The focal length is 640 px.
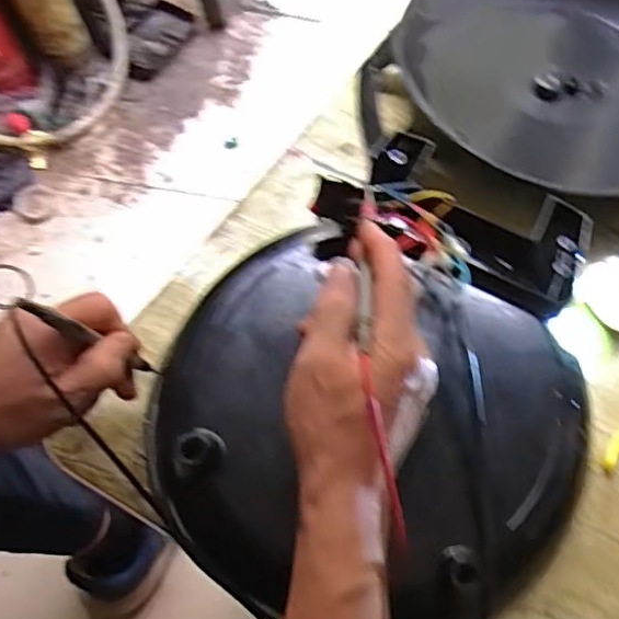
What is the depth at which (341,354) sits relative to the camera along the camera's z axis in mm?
332

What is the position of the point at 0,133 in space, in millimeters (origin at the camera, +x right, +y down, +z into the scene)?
(-519, -291, 1277)

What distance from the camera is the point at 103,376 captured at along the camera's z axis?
1.402 feet

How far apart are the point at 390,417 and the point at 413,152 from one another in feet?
0.778

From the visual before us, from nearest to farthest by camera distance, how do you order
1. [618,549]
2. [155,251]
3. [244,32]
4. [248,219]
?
[618,549]
[248,219]
[155,251]
[244,32]

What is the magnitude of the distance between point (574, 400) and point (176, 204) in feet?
3.131

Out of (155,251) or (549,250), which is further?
(155,251)

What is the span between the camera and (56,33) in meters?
1.310

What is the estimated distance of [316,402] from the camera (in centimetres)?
33.0

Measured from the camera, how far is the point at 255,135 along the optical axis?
1280 millimetres

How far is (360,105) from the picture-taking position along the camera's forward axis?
2.132 ft

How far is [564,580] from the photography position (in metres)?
0.402

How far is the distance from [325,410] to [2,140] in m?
1.149

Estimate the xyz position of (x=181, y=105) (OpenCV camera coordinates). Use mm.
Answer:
(-228, -372, 1341)

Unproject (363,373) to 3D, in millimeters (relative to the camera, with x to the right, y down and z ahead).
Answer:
(28, 33, 330)

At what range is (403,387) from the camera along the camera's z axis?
33.6 centimetres

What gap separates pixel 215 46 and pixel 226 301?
3.614 ft

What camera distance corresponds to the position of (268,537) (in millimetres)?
400

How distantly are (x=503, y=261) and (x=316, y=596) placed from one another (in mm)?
273

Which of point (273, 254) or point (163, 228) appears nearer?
point (273, 254)

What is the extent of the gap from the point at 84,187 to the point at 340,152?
77.2 centimetres

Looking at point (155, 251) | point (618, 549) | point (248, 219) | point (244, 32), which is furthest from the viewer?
point (244, 32)

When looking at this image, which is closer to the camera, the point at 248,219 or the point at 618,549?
the point at 618,549
